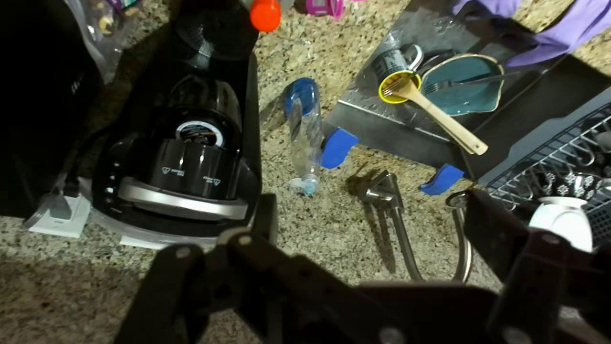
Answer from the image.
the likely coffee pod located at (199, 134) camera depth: 39.6 centimetres
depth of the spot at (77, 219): 57.1 centimetres
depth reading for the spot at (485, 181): 97.5 centimetres
